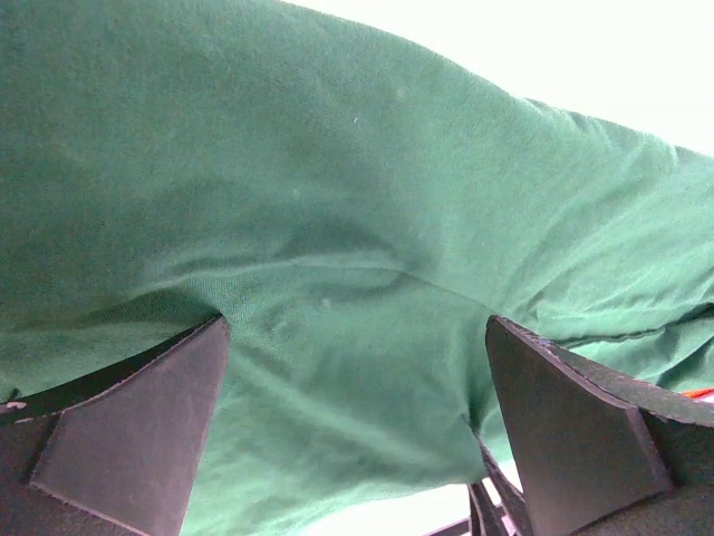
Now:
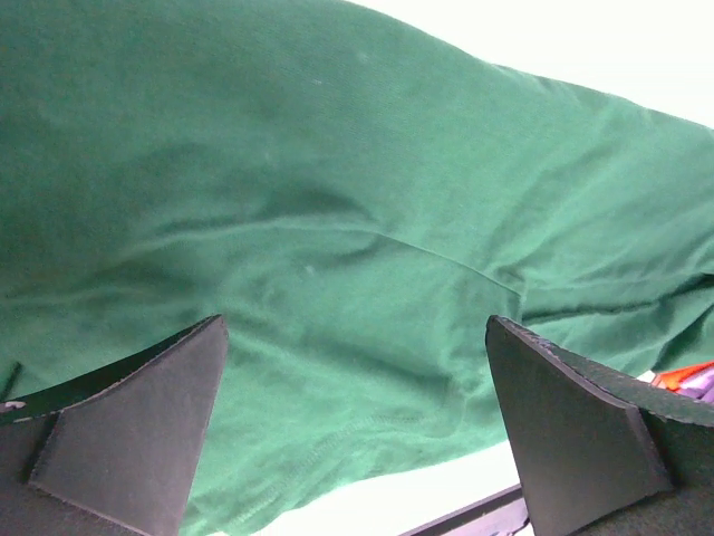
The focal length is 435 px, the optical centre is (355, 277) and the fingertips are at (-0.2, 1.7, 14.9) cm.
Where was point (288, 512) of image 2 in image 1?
out of view
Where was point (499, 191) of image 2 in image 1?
[523, 230]
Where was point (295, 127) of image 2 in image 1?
[328, 165]
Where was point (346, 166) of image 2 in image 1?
[376, 205]
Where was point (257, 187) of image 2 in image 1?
[282, 223]
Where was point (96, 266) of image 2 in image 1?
[105, 303]
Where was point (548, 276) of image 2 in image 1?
[561, 307]
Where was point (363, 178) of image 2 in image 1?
[392, 216]
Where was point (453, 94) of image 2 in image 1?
[486, 133]
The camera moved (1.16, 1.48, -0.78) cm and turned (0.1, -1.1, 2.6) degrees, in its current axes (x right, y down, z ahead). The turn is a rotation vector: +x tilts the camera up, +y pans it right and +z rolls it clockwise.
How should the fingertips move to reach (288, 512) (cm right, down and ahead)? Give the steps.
In image 1: out of view, so can't triangulate
Depth by eye ≈ 27.4 cm
Right of the camera = (x - centre x) * depth / focal length = (288 - 355) * 27.4 / 435 = -4.2 cm
Down from the camera = (y - centre y) * depth / focal length = (512 - 277) * 27.4 / 435 = 14.8 cm
Offset = (right, down, depth) - fingertips = (-4.2, 14.8, 27.4) - (-0.2, 1.7, 14.9) = (-4.0, 13.1, 12.5) cm
Between the fingers? no
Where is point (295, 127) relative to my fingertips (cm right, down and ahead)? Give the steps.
In image 1: (328, 165)
Lens distortion: small
With the camera's turn undone = (328, 165) rotated by (-0.1, 1.1, -2.6) degrees = (331, 167)
Disparity in y = 167 - 127 = 40 px
Pixels from centre = 167 - 277 = -110 px
Depth = (focal length * move down - pixels from centre * move ahead) / disparity = (435 * 1.48 - (-110) * (-0.78)) / 40 = (643.8 - 85.8) / 40 = 558 / 40 = 13.9 cm
Right of the camera = (x - centre x) * depth / focal length = (295 - 355) * 13.9 / 435 = -1.9 cm
Down from the camera = (y - centre y) * depth / focal length = (127 - 277) * 13.9 / 435 = -4.8 cm
Offset = (right, down, depth) - fingertips = (-1.9, -4.8, 13.9) - (-0.2, 1.7, 14.9) = (-1.7, -6.5, -1.0) cm
Between the fingers? no
